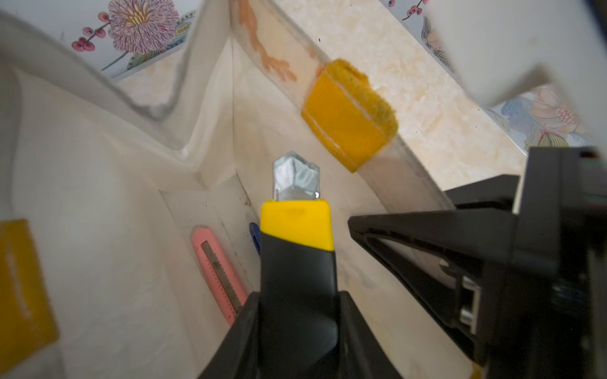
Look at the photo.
Input: Point to the slim pink cutter. Don't guess: give 'NOT_FOUND' if it isn't shown.
Output: <218, 272>
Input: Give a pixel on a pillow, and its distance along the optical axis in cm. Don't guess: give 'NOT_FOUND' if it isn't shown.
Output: NOT_FOUND
Input: Please estimate how far the spot at <353, 14> lies from the spot at <506, 121>.
Output: 40.3 centimeters
